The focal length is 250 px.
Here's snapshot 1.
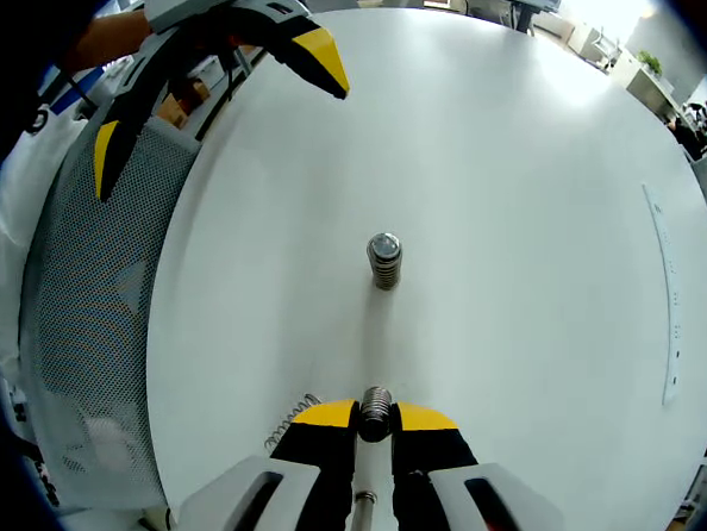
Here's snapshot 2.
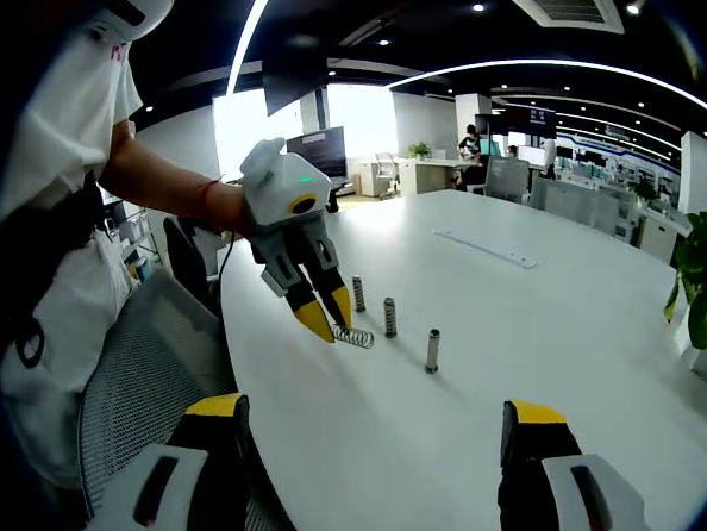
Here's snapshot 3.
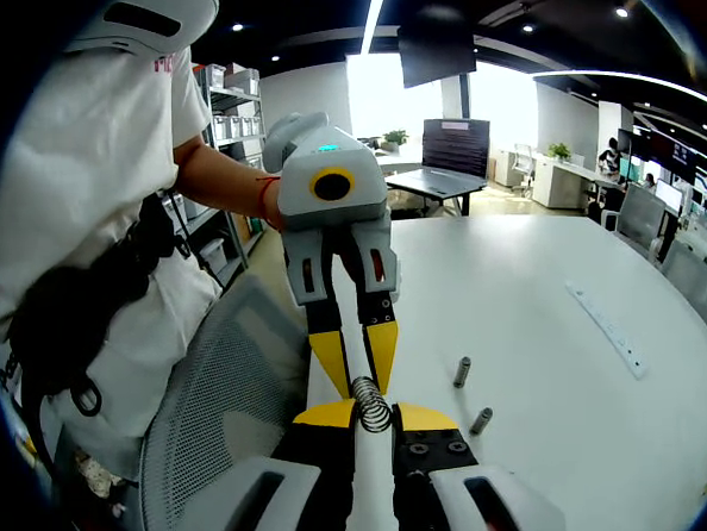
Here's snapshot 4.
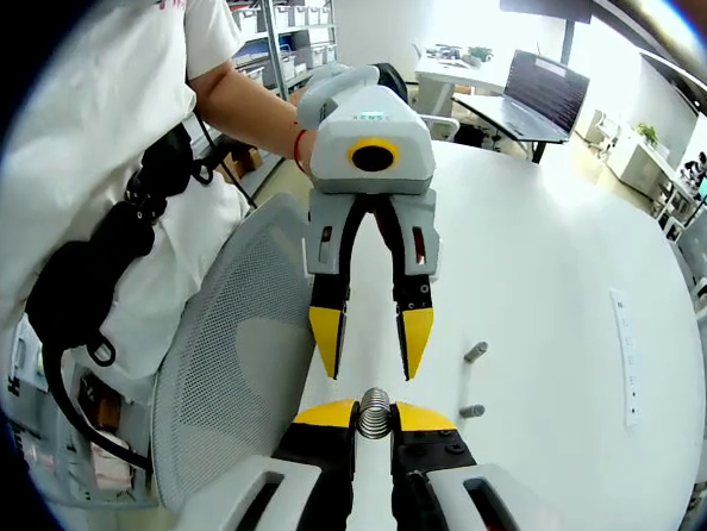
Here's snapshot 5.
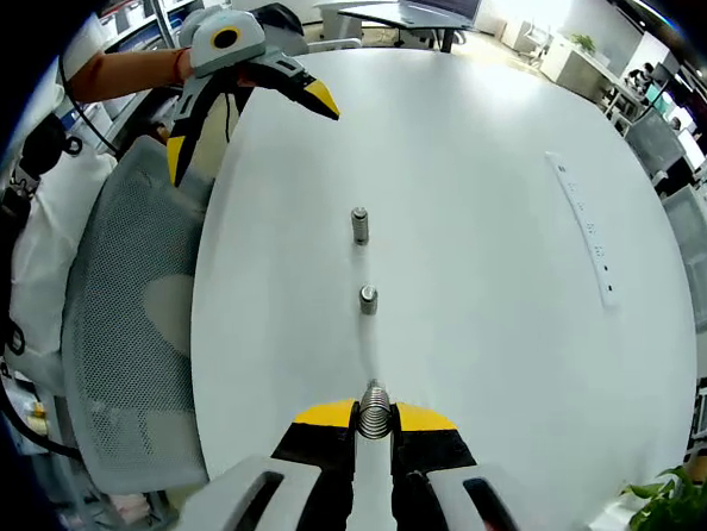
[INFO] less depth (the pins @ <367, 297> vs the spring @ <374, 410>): spring
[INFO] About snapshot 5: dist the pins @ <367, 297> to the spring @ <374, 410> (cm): 10.6
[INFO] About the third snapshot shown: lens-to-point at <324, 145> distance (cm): 14.3
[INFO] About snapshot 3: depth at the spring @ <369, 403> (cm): 11.3
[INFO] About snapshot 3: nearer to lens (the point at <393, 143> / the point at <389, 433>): point at <389, 433>
